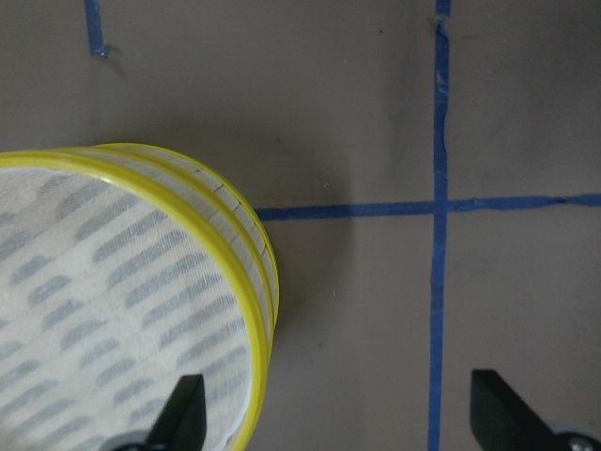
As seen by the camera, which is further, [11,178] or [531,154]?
[531,154]

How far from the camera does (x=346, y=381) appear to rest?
0.36 m

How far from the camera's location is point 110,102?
317mm

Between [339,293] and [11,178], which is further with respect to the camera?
[339,293]

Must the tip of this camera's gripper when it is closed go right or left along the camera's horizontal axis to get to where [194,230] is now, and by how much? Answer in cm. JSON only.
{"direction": "left", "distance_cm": 6.2}

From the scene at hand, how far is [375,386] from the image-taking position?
0.36 m

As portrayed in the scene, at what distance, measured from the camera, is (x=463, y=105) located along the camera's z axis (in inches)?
12.32

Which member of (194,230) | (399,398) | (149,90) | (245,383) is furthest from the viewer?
(399,398)

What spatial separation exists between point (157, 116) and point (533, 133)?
0.27 metres

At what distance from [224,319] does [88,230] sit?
0.09 metres

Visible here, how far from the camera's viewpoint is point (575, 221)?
0.33 meters

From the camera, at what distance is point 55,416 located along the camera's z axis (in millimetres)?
270

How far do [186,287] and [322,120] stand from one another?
15.2 centimetres

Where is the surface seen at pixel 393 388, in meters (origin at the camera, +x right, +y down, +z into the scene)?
(0.075, 0.134, 0.359)

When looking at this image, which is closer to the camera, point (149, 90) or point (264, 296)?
point (264, 296)

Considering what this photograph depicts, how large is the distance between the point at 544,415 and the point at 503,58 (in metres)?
0.29

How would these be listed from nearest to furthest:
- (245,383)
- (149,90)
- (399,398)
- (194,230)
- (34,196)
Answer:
(194,230)
(34,196)
(245,383)
(149,90)
(399,398)

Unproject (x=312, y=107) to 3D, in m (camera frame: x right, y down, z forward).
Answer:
(0.007, -0.085, 0.315)

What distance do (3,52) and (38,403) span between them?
24.4 cm

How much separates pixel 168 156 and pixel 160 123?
42 millimetres

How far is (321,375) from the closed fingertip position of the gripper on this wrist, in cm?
20.8

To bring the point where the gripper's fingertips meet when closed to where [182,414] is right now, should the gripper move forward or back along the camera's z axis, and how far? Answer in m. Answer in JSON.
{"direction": "back", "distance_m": 0.039}

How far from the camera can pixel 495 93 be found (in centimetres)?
31.1

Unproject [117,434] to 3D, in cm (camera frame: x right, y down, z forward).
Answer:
(-11.5, 13.1, 27.2)

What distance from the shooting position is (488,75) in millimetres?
308

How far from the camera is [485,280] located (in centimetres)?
33.9

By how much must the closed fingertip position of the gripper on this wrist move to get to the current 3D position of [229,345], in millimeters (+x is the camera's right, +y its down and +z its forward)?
(-55, 13, 99)
